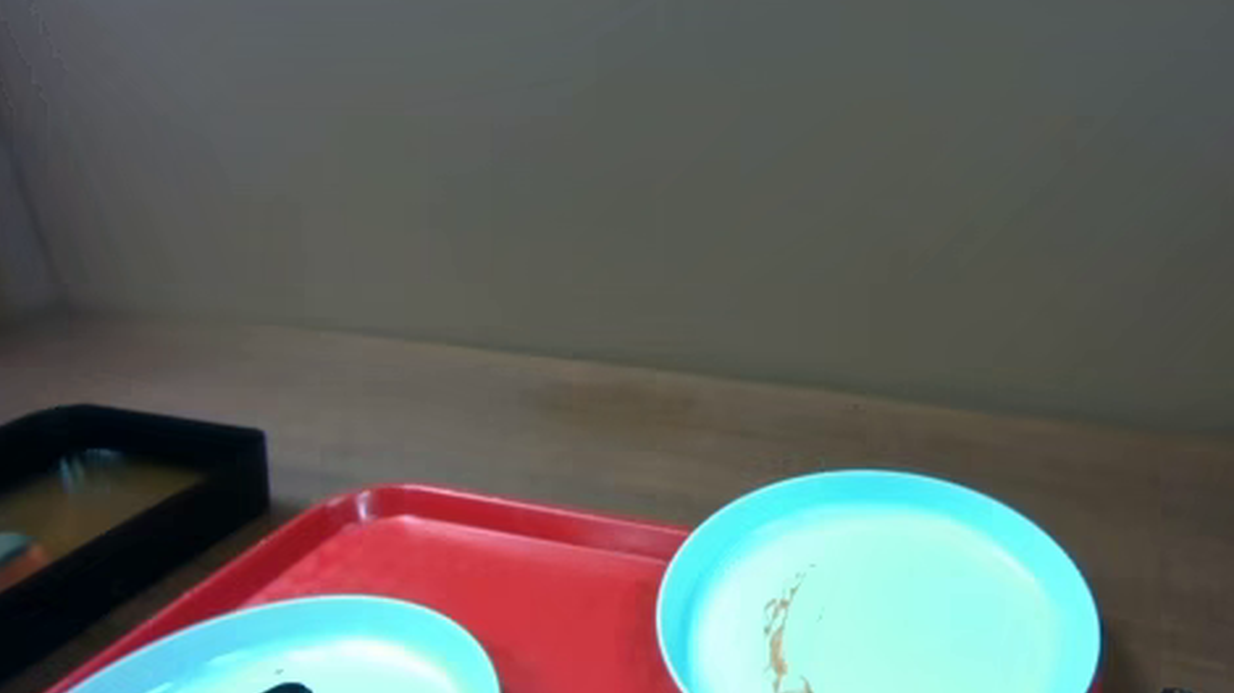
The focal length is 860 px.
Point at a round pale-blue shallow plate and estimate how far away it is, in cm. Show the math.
Pixel: (883, 631)
Endpoints: (664, 582), (1093, 672)
Span in the image = sqrt((1093 - 664)**2 + (672 - 582)**2) = 438 px
True span ~ 18.4 cm
Depth = focal length * true span / span in the image = 860 * 18.4 / 438 = 36.1 cm
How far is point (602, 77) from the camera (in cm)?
61.3
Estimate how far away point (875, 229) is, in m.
0.595
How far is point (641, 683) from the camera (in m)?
0.364
